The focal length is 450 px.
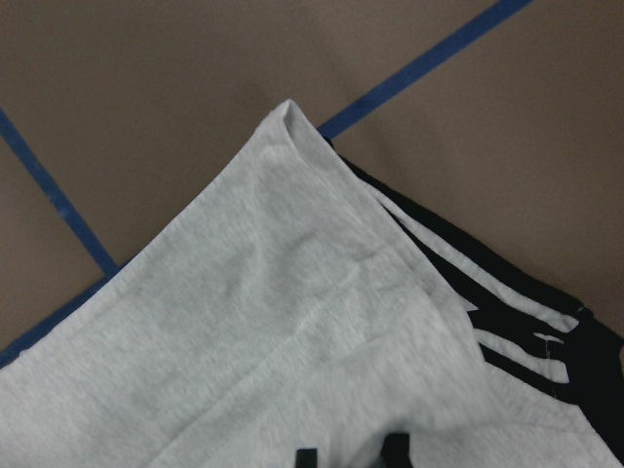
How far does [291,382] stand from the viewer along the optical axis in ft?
0.855

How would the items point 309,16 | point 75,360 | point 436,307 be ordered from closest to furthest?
1. point 436,307
2. point 309,16
3. point 75,360

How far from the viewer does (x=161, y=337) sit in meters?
0.270

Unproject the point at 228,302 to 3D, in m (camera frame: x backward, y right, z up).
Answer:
(-0.261, -0.049, -0.041)

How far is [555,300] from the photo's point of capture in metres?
0.246

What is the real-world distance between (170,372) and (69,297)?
77 mm

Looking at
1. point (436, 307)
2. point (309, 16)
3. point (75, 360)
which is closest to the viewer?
point (436, 307)

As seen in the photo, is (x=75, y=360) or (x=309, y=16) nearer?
(x=309, y=16)

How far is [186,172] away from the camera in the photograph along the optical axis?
25.8cm

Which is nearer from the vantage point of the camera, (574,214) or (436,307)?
(436,307)

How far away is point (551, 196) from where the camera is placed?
24.5 cm

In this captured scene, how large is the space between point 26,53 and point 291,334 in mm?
220

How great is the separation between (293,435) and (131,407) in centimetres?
12.5

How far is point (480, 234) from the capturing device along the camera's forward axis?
9.86 inches

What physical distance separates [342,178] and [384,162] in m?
0.030

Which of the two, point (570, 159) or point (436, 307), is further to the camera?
point (570, 159)

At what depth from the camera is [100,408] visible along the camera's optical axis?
0.281 m

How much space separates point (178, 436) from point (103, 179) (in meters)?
0.162

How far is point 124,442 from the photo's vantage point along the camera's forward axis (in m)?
0.285

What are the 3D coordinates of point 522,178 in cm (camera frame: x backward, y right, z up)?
(-24.5, 11.3, 2.9)

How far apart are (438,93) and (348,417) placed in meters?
0.170

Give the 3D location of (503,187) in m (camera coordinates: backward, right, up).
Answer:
(-0.246, 0.104, 0.025)

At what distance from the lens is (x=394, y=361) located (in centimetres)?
20.7
